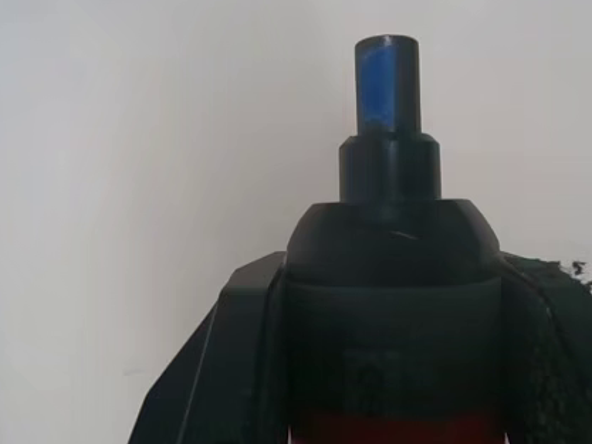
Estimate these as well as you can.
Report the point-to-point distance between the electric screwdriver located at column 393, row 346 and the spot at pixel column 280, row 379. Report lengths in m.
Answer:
0.016 m
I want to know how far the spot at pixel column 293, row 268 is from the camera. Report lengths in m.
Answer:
0.085 m
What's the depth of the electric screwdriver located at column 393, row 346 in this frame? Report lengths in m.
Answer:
0.074 m
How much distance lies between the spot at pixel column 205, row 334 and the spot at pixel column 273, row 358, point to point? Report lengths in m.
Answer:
0.009 m
